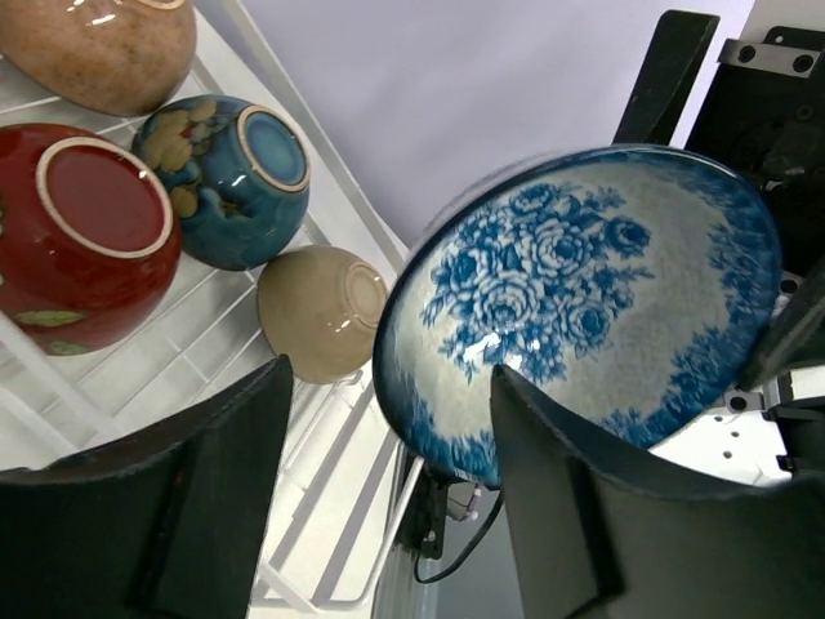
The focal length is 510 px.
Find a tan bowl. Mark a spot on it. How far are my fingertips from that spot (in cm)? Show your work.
Where the fingertips would meet: pixel (390, 373), depth: about 14.9 cm
Tan bowl: pixel (322, 297), depth: about 35.8 cm
Ahead = object depth - fingertip depth = 35.8 - 14.9 = 20.9 cm
Right of the fingertips: about -5.6 cm
Down from the fingertips: about -2.9 cm
Straight-line distance = sqrt(ahead^2 + right^2 + down^2) = sqrt(20.9^2 + (-5.6)^2 + (-2.9)^2) = 21.8 cm
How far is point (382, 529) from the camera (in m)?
0.471
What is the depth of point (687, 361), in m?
0.172
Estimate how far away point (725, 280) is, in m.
0.156
